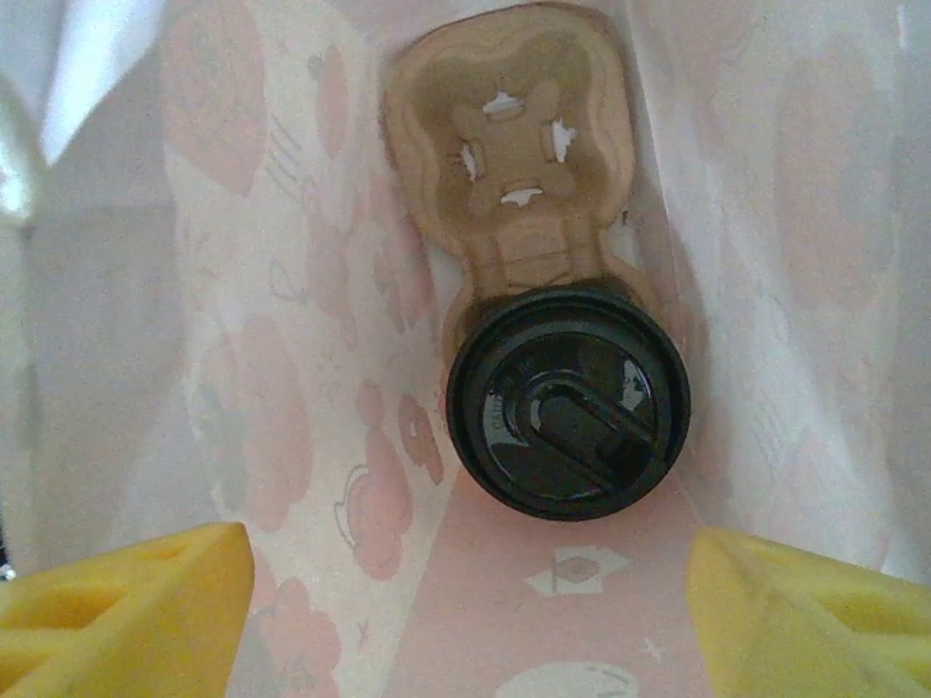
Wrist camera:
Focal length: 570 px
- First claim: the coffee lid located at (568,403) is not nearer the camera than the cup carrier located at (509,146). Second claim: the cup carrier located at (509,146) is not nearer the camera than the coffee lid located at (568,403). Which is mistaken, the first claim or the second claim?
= the first claim
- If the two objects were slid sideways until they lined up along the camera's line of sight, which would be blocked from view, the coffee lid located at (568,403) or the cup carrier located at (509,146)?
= the cup carrier
